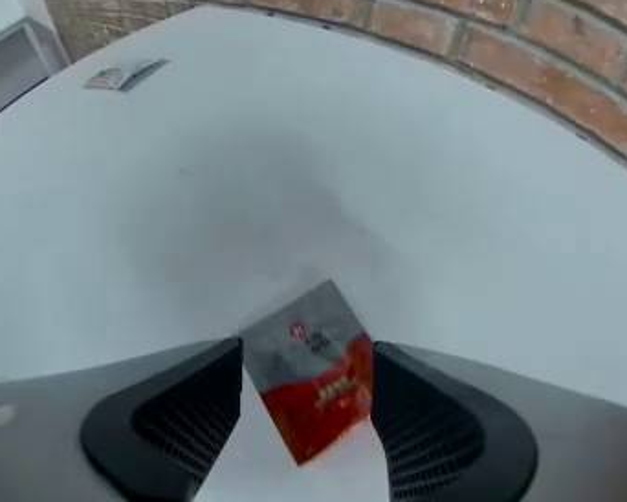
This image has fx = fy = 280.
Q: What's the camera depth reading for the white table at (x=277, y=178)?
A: 18.4 centimeters
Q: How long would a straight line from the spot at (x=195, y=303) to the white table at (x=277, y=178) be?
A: 9.7 centimeters
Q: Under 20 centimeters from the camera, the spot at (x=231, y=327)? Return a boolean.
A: true
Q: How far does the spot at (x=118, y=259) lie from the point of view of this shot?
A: 15.4 centimeters
